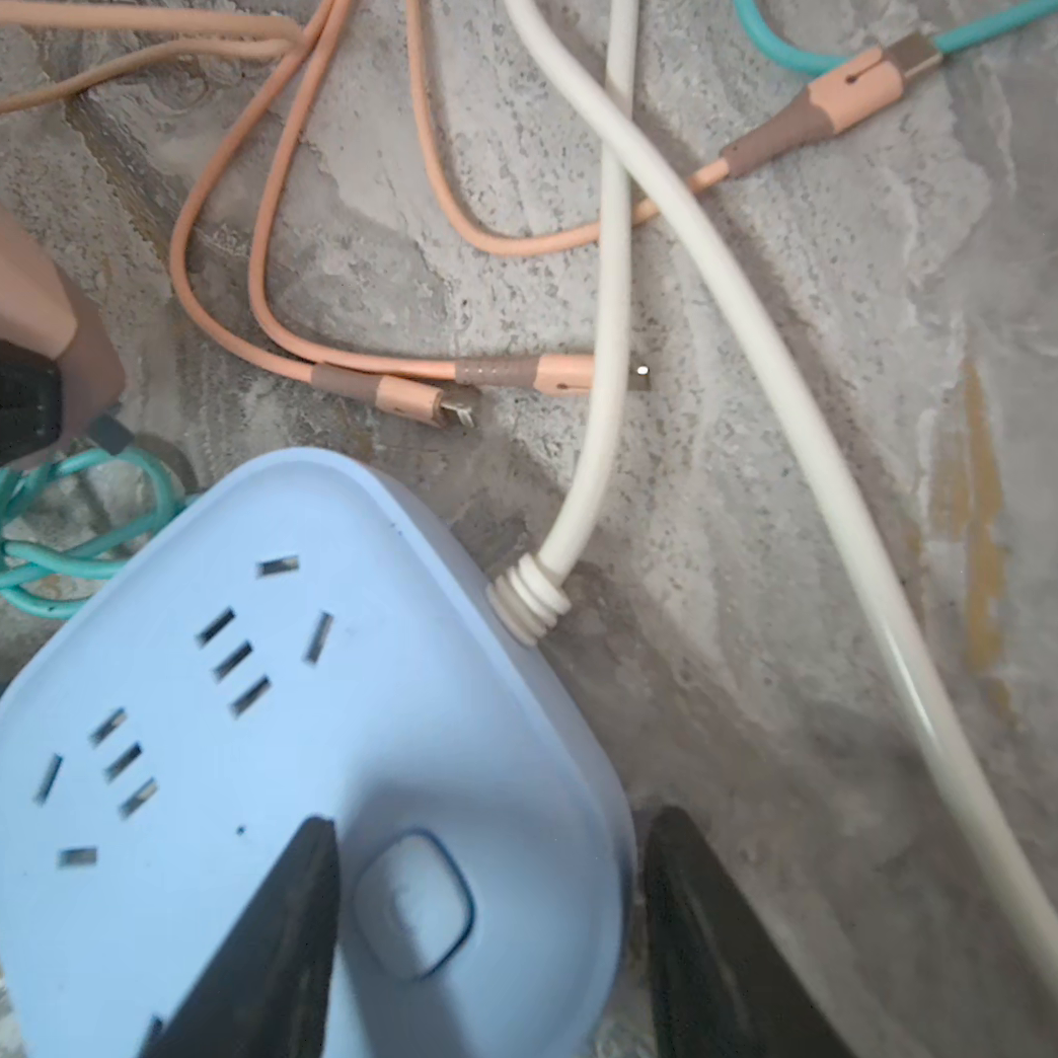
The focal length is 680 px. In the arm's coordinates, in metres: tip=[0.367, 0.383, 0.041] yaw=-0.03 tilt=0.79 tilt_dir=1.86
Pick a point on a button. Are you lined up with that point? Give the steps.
Button: at (412, 898)
Where the gripper would land if it went straight down: (468, 853)
Gap right in the picture ≈ -0.008 m
Gap up in the picture ≈ -0.005 m
Picture right, in the arm's axes = (cos(yaw), sin(yaw)) = (cos(-0.03), sin(-0.03)) = (1.000, -0.030)
Picture up, in the arm's axes = (-sin(yaw), cos(yaw)) = (0.030, 1.000)
Move = gap right · picture right + gap up · picture up = -0.008 · (1.000, -0.030) + (-0.005) · (0.030, 1.000) = (-0.008, -0.005) m
Target = tip + move = (0.367, 0.383) + (-0.008, -0.005) = (0.359, 0.378) m
Distance to move = √((-0.008)² + (-0.005)²) = 0.009 m
Lined up (within 0.02 m)? 0.009 < 0.02, so yes
